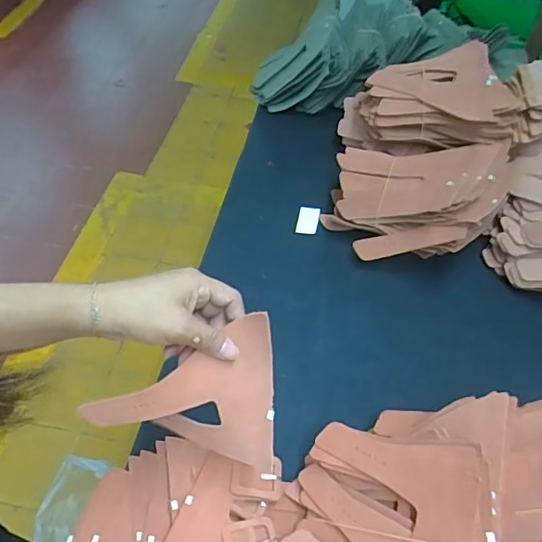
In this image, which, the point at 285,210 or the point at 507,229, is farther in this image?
the point at 285,210

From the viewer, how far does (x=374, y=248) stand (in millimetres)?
681

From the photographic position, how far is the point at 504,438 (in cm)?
42.9

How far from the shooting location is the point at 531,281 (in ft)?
2.173

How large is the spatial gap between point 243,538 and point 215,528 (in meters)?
0.029

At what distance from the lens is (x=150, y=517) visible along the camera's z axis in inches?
19.61

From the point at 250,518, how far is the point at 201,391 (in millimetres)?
156

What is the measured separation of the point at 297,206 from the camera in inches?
30.65

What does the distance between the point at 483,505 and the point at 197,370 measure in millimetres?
255

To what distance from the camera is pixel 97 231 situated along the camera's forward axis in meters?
1.835

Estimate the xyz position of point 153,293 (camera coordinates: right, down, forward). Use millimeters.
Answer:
(-90, 17, 382)

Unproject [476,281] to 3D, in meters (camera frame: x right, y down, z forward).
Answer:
(0.290, 0.015, 0.707)

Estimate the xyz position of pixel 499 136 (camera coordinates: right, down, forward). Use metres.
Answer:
(0.314, -0.186, 0.688)

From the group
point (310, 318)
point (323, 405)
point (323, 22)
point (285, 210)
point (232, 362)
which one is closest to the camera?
point (232, 362)

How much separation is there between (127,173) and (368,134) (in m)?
1.373

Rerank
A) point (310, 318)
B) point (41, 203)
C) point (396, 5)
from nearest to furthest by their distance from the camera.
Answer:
point (310, 318) < point (396, 5) < point (41, 203)

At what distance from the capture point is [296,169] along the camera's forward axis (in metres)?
0.813

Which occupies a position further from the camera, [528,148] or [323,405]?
[528,148]

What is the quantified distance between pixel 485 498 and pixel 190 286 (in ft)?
0.957

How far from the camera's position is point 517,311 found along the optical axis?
67.5 cm

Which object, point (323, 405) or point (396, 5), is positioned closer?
point (323, 405)

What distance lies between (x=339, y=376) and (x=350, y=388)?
20 mm

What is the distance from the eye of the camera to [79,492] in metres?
0.654
